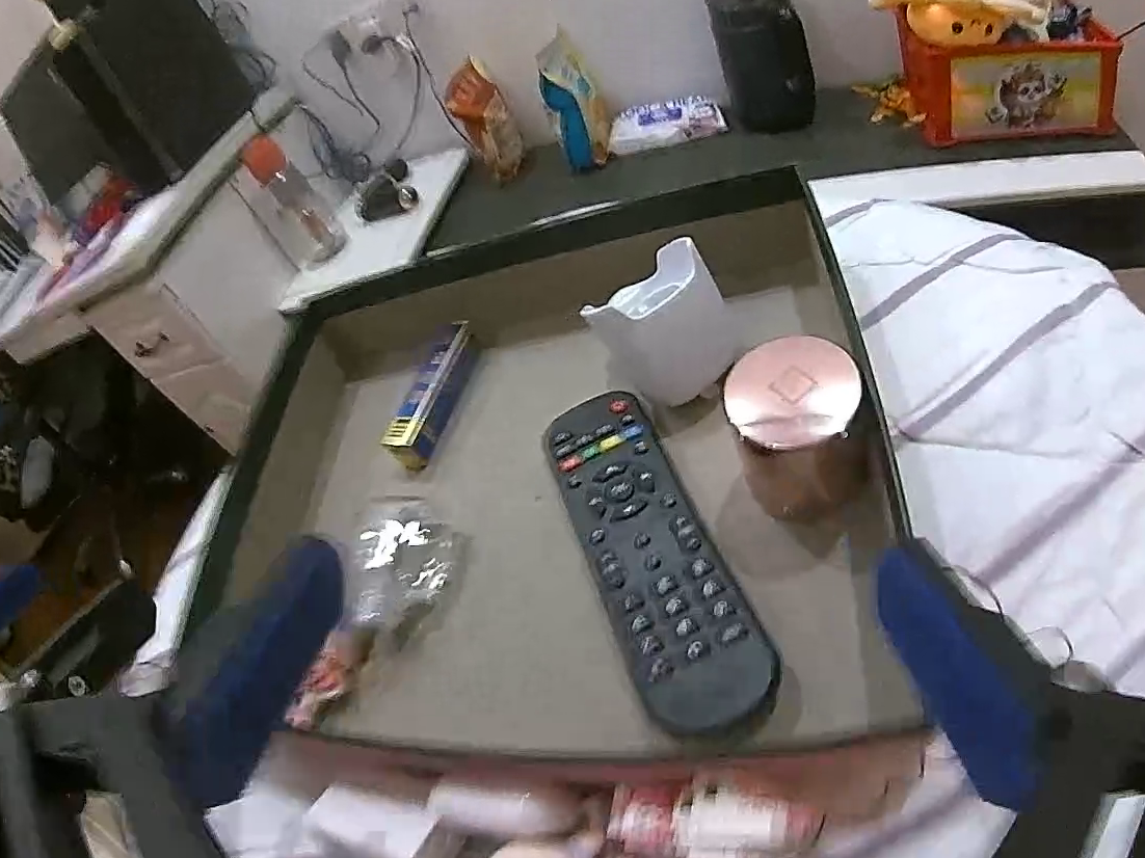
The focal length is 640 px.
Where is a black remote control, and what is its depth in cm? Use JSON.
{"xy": [701, 661], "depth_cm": 18.2}
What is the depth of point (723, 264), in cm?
30.3
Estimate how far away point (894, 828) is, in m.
0.14
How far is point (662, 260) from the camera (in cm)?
26.8
